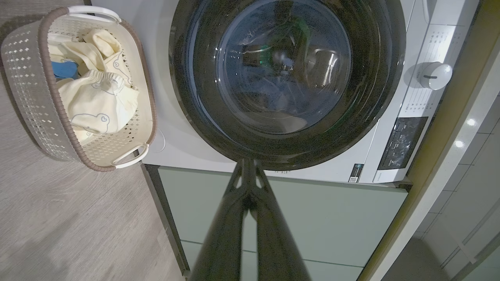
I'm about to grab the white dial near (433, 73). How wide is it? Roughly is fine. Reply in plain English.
The estimated width of the white dial near (433, 73) is 63 mm.
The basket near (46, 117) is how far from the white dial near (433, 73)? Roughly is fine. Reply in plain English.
The direct distance between the white dial near (433, 73) and the basket near (46, 117) works out to 719 mm.
